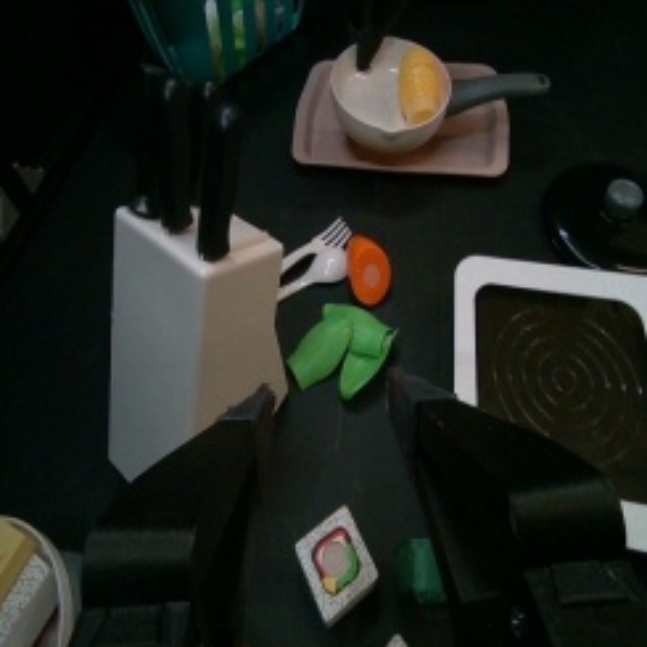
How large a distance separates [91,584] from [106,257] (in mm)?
419

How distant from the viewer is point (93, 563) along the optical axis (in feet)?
0.225

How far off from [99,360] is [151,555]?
355 mm

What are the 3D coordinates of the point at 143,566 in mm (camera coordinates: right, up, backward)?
(-30, -31, -68)

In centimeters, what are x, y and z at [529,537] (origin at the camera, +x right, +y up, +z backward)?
(3.6, -2.8, -7.0)

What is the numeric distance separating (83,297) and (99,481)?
155mm

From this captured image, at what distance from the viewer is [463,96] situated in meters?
0.440

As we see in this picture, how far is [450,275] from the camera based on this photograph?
38.6 cm

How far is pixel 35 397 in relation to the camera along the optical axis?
36.4 centimetres

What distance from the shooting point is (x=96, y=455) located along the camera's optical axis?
336 millimetres

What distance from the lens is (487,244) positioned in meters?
0.400

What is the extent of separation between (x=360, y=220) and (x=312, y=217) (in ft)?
0.161

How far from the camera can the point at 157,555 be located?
0.069 meters

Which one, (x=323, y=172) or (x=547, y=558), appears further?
(x=323, y=172)

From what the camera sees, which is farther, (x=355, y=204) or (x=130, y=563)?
(x=355, y=204)

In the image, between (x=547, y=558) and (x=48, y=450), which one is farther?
(x=48, y=450)

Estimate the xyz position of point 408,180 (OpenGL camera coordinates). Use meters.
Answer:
(0.091, 0.115, -0.445)

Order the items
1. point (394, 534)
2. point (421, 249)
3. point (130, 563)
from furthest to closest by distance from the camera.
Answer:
point (421, 249) > point (394, 534) > point (130, 563)

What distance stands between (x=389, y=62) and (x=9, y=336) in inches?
17.70

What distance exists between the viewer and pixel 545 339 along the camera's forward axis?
0.339m

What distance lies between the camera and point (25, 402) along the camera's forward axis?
14.26 inches

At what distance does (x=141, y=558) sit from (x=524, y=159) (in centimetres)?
47.9

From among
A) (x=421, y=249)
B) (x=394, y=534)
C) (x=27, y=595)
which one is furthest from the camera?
(x=421, y=249)
